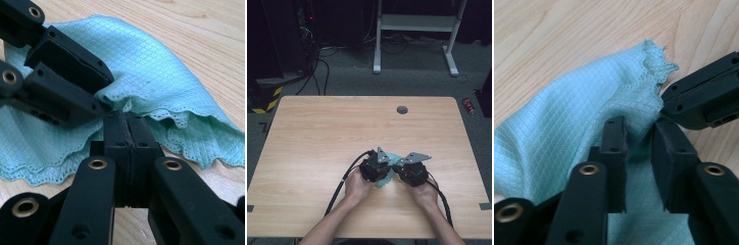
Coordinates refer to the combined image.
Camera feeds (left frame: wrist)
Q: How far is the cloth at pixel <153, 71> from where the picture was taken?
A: 11.0cm
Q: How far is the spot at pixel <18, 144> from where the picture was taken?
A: 12.0cm
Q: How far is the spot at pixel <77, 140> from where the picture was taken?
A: 10.1cm
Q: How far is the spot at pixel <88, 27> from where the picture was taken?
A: 11.5cm
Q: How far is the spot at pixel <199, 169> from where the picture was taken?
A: 12.1cm
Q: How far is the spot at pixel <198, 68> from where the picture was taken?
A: 16.2cm
